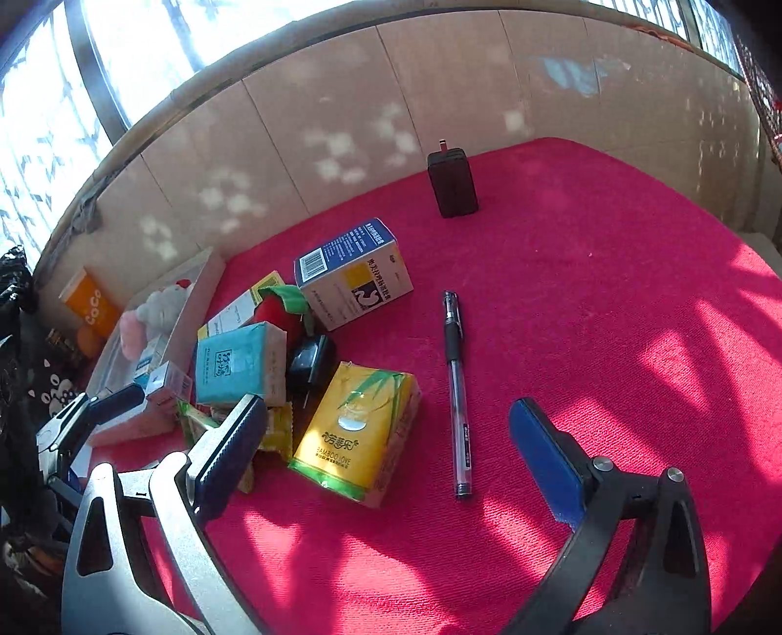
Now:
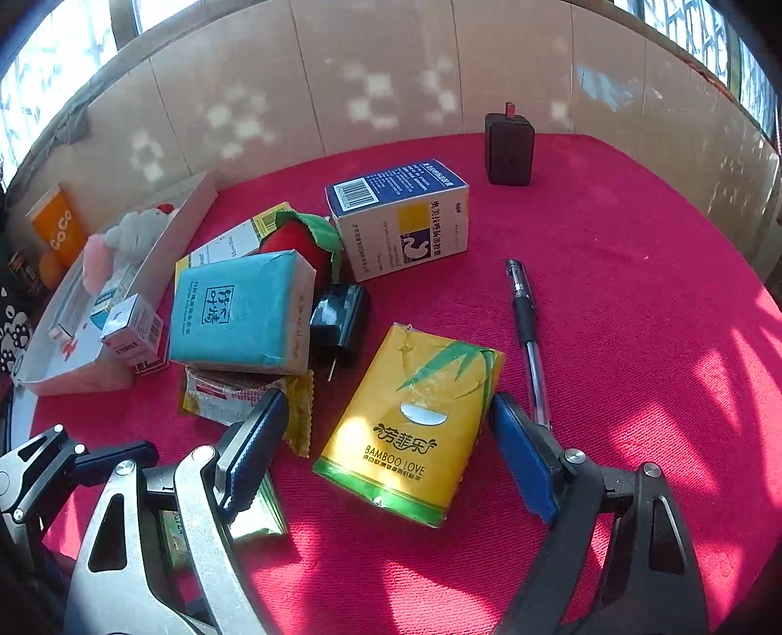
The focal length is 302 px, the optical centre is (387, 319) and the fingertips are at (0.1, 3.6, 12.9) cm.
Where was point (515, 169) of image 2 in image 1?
[459, 200]
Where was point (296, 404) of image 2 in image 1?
[282, 426]
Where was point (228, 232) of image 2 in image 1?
[235, 301]
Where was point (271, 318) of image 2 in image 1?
[254, 369]
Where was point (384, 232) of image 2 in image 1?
[338, 291]
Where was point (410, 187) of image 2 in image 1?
[351, 251]
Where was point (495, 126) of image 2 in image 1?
[432, 167]
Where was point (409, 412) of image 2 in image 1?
[343, 423]
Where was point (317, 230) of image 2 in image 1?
[288, 299]
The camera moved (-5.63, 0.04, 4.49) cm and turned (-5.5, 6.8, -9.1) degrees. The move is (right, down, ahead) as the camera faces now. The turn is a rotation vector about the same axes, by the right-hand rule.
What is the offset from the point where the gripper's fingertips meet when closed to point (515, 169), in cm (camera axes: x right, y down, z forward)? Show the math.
Same point in image 1: (459, 200)
Lens distortion: too large to triangulate
Estimated depth ≈ 23.7 cm
Right of the camera ≈ 11.9 cm
Down from the camera ≈ -14.0 cm
From the fingertips = (right, down, depth) - fingertips = (11.9, -14.0, 23.7) - (0.1, 3.6, 12.9) = (11.8, -17.6, 10.8) cm
Is that point where the fingertips would close? no
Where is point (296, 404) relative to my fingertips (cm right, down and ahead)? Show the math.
Same point in image 1: (282, 426)
Lens distortion: too large to triangulate
Estimated depth ≈ 12.7 cm
Right of the camera ≈ -4.1 cm
Down from the camera ≈ 3.8 cm
From the fingertips = (right, down, depth) - fingertips = (-4.1, 3.8, 12.7) - (0.1, 3.6, 12.9) = (-4.2, 0.2, -0.2) cm
Is that point where the fingertips would close? maybe
